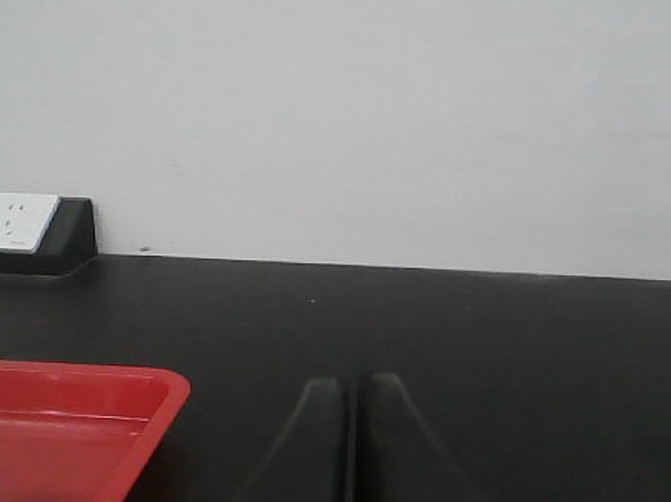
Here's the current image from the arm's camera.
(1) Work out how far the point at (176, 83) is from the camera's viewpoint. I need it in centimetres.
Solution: 85.3 centimetres
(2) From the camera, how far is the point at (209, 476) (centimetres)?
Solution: 47.3 centimetres
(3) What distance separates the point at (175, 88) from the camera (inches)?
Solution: 33.7 inches
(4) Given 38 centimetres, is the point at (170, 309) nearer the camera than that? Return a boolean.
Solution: False
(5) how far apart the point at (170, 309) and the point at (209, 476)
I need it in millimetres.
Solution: 300 millimetres
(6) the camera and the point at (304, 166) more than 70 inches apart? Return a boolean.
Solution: False
